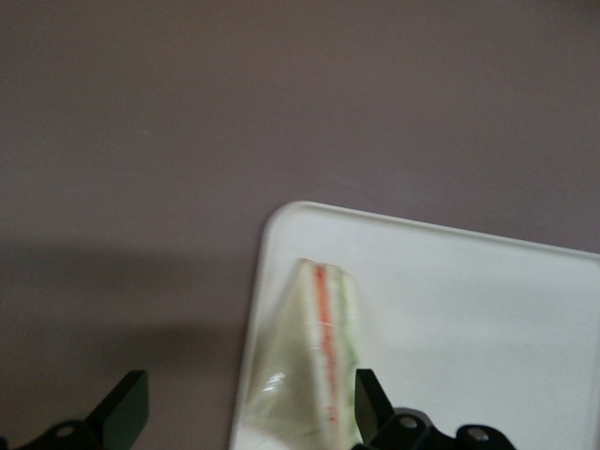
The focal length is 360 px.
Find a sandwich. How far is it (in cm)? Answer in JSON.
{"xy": [314, 366], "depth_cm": 30.9}
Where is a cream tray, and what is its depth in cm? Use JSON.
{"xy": [470, 309], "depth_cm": 34.9}
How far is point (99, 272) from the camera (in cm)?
29.0
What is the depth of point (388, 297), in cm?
33.3
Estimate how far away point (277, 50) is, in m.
0.319
